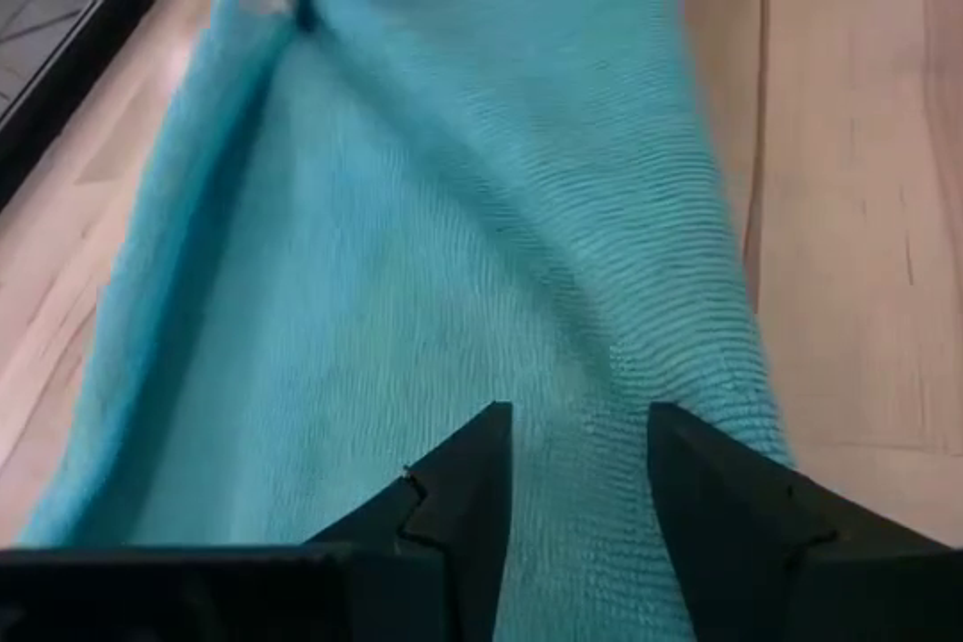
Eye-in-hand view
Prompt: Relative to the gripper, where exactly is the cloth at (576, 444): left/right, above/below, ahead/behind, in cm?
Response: 0.1 cm to the left; 0.5 cm down; 0.1 cm forward.

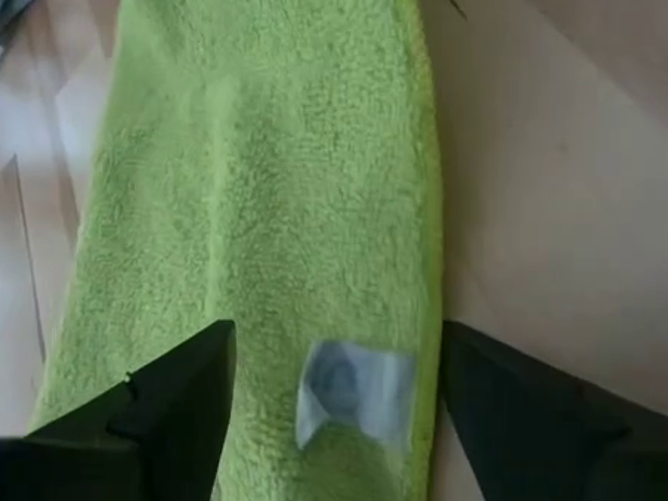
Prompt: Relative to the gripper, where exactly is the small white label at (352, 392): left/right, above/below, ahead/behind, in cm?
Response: 0.4 cm to the right; 1.5 cm down; 0.2 cm forward.

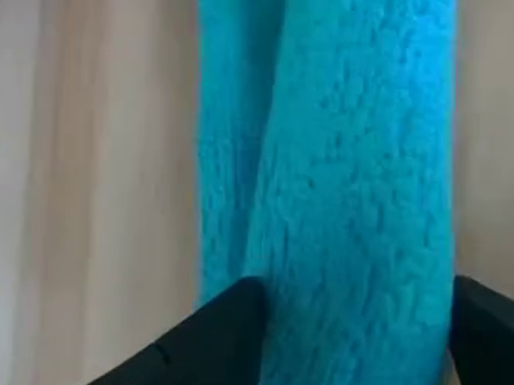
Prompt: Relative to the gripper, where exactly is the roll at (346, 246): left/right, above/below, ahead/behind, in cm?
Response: 0.6 cm to the left; 1.6 cm up; 0.9 cm back.

